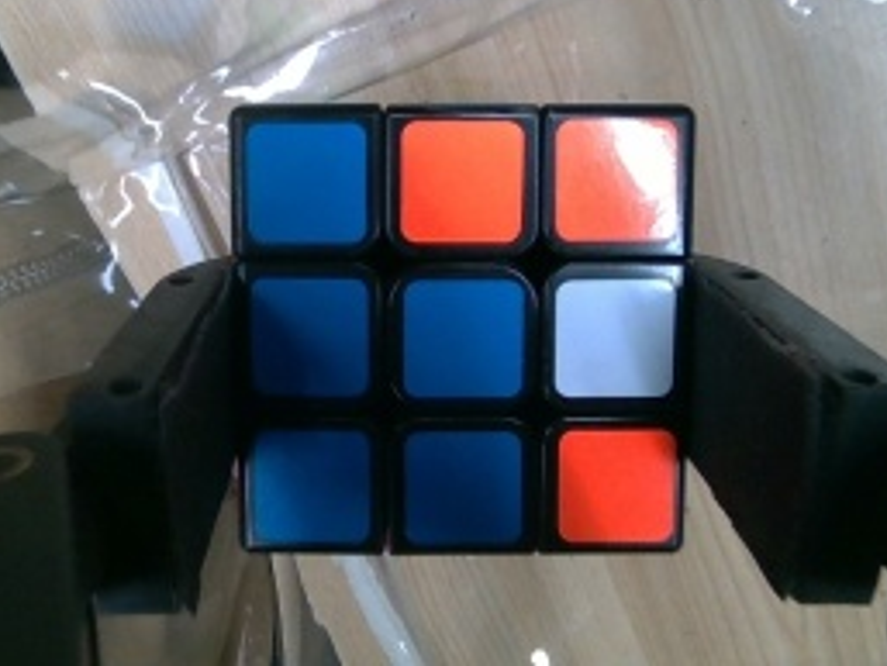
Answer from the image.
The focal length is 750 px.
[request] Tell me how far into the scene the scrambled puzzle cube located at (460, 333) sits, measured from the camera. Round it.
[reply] The scrambled puzzle cube located at (460, 333) sits about 9cm away.
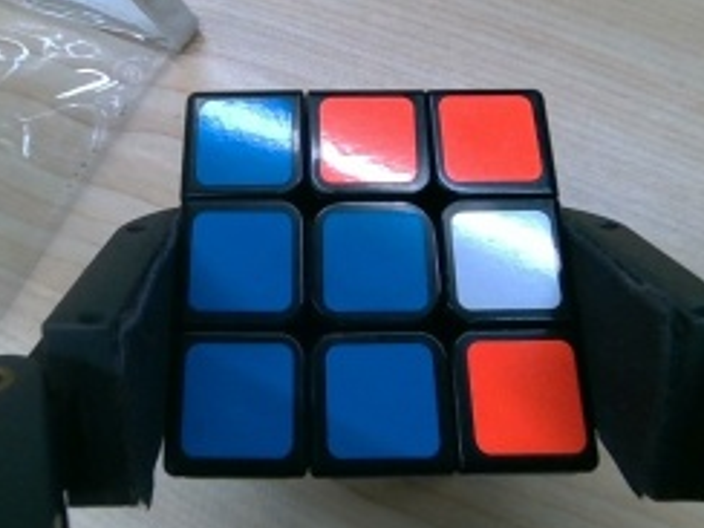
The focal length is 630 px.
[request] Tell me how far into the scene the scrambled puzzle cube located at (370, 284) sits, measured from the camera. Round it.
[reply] The scrambled puzzle cube located at (370, 284) sits about 9cm away.
